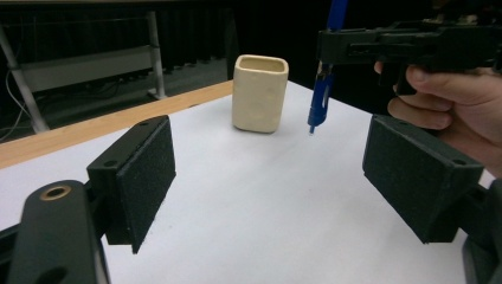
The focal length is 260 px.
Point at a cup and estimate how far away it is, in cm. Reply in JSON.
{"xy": [261, 71], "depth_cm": 37.0}
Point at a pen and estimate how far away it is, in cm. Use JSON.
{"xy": [324, 76], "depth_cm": 21.9}
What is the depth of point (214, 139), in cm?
41.0
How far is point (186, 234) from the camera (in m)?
0.264
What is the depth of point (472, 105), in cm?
20.8
